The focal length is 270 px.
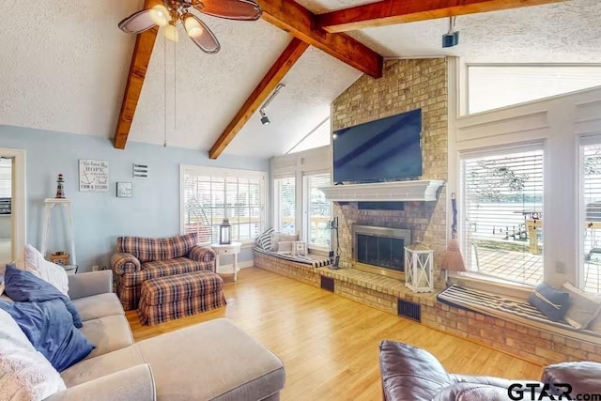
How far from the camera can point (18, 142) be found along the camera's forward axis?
347 cm

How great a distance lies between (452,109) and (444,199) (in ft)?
3.40

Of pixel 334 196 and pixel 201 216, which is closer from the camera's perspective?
pixel 334 196

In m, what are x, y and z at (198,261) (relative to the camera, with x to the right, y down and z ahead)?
(-1.50, 0.90, 4.04)

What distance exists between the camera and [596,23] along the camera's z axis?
195cm

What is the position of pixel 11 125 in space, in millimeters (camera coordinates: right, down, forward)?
(-3607, -938, 3416)

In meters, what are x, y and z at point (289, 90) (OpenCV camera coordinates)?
(-0.16, -1.59, 3.96)

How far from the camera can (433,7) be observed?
2082 mm

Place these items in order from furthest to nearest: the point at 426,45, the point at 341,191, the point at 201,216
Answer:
the point at 201,216 > the point at 341,191 > the point at 426,45

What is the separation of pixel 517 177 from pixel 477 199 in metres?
0.42

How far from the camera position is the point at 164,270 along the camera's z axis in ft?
12.0

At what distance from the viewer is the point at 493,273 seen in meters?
2.96

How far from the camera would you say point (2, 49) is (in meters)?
2.54

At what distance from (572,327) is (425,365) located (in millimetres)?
2060

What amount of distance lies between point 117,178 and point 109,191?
0.22 m

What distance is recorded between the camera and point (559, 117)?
2.48 m

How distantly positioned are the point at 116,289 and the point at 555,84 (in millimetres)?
5692

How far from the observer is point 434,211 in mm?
3305

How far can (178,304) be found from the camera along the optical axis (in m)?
3.21

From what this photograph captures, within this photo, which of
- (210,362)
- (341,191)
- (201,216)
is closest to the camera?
(210,362)

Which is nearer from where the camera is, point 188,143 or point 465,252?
point 465,252

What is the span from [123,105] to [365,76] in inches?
130

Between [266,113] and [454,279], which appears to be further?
[266,113]
